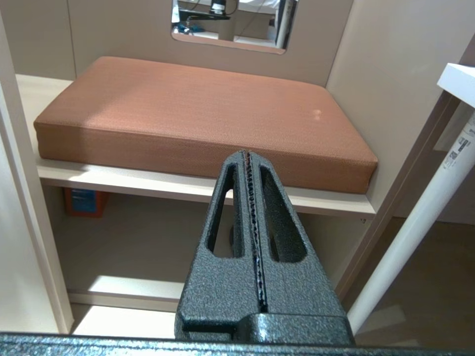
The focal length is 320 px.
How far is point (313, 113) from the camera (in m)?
0.788
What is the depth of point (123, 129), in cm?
61.4
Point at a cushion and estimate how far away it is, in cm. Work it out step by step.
Location: (203, 113)
Opposite edges: (49, 104), (364, 139)
Apparent span = sqrt((364 - 49)**2 + (139 - 104)**2) = 317 px
True span ~ 67.7 cm
Depth = focal length * true span / apparent span = 320 * 67.7 / 317 = 68.3 cm
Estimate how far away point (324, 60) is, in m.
0.971
